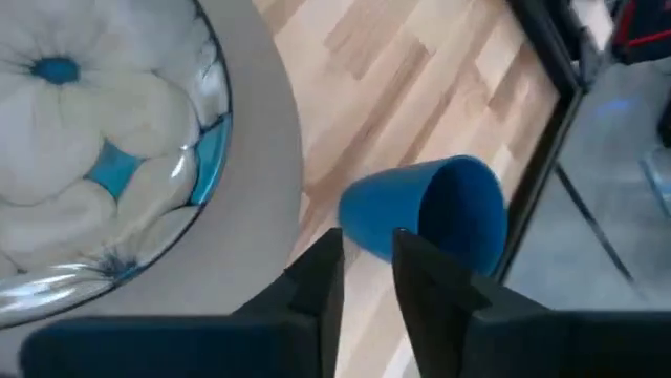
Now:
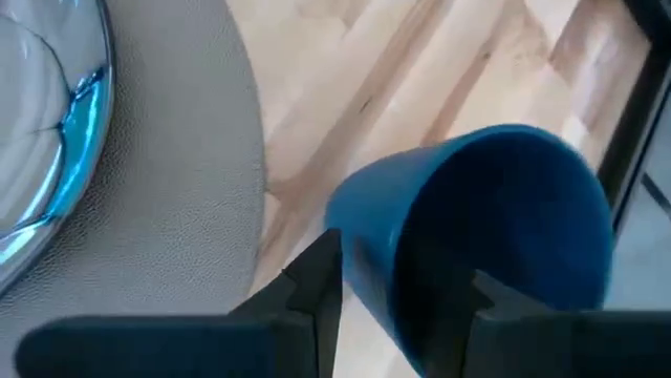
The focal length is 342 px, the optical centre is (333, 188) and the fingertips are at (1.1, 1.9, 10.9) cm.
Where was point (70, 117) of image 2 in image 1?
[201, 142]
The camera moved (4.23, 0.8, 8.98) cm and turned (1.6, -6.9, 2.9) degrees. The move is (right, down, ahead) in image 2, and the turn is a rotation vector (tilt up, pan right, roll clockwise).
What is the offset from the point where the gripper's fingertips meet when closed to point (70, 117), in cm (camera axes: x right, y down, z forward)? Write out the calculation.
Match in image 1: (201, 142)
Lens distortion: small
With the camera's turn undone = (201, 142) rotated by (-1.6, 6.9, -2.9) degrees = (245, 159)
Shift in x = 245 - 70 = 175 px
Pixels from centre = 245 - 333 = -88 px
Depth = (focal length · move right - pixels from centre · move ahead) / shift = (342 · 4.23 - (-88) · 8.98) / 175 = (1446.66 - (-790.24)) / 175 = 2236.9 / 175 = 12.8 cm
Right of the camera ≈ -10.0 cm
Down from the camera ≈ -2.7 cm
From the fingertips = (right, down, depth) - fingertips = (-10.0, -2.7, 12.8) - (1.1, 1.9, 10.9) = (-11.1, -4.6, 1.9) cm
Between the fingers? no
